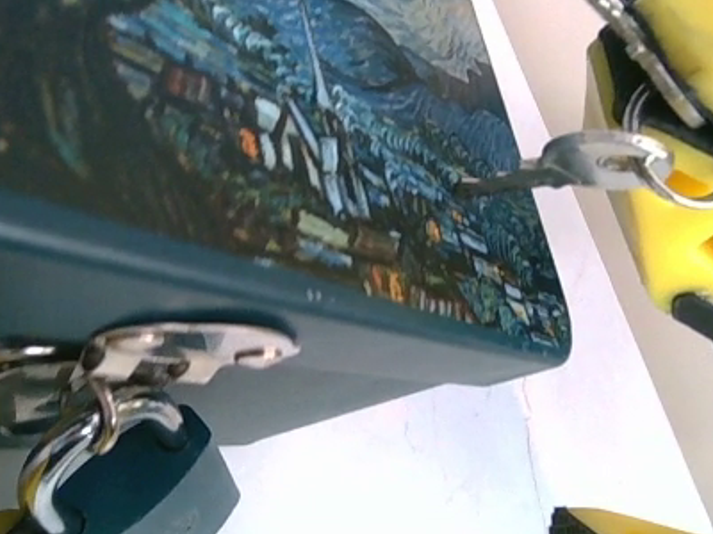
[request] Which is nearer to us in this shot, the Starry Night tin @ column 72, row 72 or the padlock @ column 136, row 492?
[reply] the Starry Night tin
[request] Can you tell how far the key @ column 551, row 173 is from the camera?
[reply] around 92 mm
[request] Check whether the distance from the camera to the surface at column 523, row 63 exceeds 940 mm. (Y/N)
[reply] N
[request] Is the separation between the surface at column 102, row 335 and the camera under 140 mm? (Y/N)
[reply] Y
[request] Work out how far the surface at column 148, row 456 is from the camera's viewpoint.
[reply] around 82 mm
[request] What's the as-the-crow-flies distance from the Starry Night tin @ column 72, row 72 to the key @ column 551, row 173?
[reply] around 63 mm
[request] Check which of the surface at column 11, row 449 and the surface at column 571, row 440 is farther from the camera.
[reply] the surface at column 571, row 440
